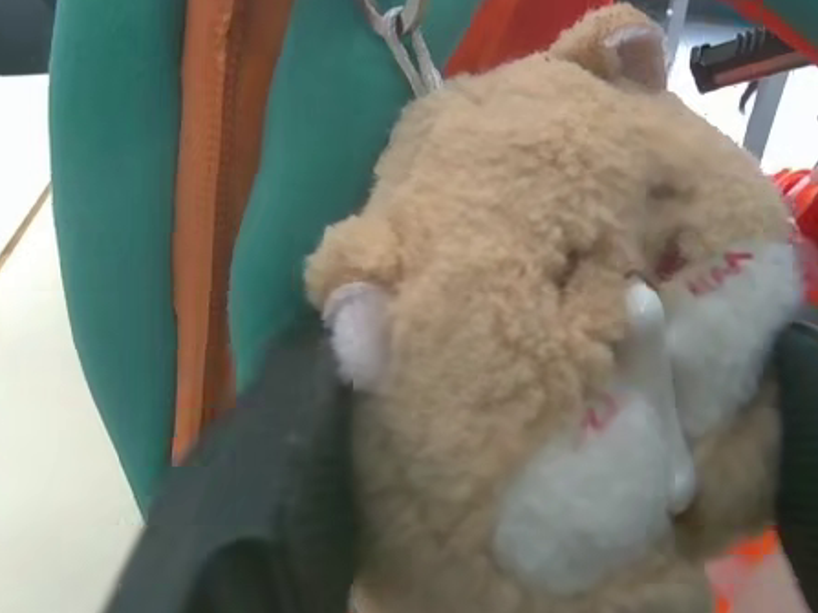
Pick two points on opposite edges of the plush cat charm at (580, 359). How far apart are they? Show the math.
Real size ~ 4.6 cm
Opposite edges: (357, 393), (783, 329)
Size in pixels = sqrt((783 - 357)**2 + (393 - 329)**2) = 431 px
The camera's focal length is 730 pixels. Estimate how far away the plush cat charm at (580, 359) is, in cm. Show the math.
Distance from the camera = focal length * real size / size in pixels = 730 * 4.6 / 431 = 7.8 cm
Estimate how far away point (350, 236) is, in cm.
7.9
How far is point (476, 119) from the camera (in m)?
0.08
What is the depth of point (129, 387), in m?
0.10
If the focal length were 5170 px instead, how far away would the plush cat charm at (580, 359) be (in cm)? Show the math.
Distance from the camera = focal length * real size / size in pixels = 5170 * 4.6 / 431 = 55.2 cm
